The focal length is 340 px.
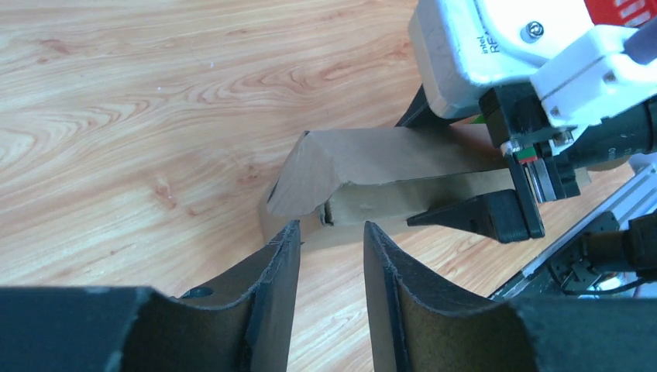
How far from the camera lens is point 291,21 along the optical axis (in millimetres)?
438

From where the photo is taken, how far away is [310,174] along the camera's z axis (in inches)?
7.24

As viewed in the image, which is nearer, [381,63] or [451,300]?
[451,300]

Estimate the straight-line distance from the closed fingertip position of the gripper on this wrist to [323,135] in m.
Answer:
0.07

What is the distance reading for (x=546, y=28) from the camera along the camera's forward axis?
9.9 centimetres

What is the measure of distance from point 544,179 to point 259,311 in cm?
13.1

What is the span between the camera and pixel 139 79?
349mm

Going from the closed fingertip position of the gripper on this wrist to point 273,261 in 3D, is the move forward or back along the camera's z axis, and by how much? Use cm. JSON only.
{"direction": "back", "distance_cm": 5.2}

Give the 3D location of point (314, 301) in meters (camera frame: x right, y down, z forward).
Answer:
(-0.022, 0.122, 0.365)

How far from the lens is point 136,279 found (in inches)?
12.11

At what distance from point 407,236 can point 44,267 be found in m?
0.37

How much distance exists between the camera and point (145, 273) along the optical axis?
31.1 centimetres

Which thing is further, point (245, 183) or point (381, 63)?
point (381, 63)

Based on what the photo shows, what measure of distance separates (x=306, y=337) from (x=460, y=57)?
32.6 centimetres

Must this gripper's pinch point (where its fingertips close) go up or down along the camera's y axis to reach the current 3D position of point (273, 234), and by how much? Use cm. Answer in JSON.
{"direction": "down", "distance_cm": 2.6}

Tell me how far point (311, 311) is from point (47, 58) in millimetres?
365

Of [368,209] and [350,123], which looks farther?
[350,123]

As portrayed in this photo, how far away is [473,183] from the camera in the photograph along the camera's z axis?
8.65 inches

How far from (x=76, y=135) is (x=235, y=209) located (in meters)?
0.16

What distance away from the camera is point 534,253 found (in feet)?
1.65

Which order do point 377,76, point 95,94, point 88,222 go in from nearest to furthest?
point 88,222 → point 95,94 → point 377,76

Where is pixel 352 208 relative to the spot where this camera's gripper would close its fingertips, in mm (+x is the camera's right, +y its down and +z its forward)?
(12, -7, 45)

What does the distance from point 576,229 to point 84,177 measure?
68.4 centimetres

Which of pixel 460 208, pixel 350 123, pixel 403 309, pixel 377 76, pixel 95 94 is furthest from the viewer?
pixel 377 76

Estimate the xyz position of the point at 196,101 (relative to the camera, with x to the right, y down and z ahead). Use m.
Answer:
(-0.152, -0.097, 0.367)

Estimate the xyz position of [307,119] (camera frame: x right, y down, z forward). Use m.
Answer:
(-0.033, -0.086, 0.413)

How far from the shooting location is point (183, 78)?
367 mm
